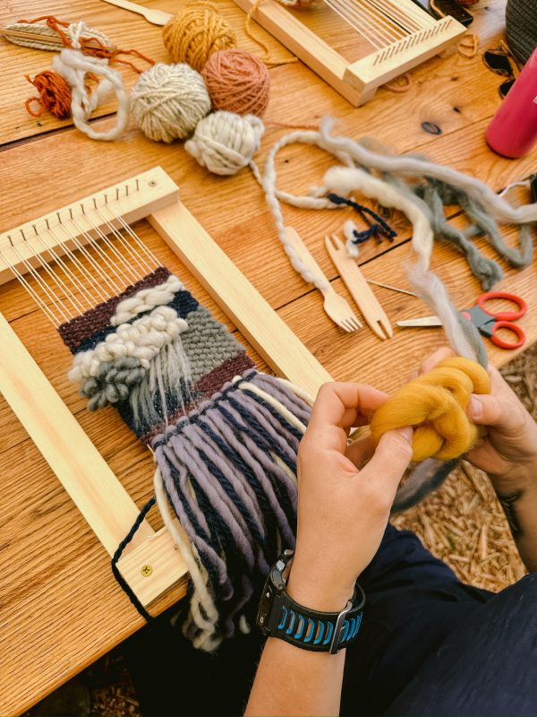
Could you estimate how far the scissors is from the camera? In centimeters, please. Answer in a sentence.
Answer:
That's 75.9 cm.
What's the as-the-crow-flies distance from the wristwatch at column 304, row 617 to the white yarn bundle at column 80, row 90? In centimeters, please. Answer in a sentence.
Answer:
It's about 61.0 cm.
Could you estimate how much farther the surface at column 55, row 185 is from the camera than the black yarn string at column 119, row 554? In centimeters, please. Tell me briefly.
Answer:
About 19.4 cm further away.
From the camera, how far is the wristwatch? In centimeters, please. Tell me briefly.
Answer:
Maybe 51.8 cm.
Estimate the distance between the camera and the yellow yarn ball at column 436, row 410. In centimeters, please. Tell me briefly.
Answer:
Depth: 53.6 cm.
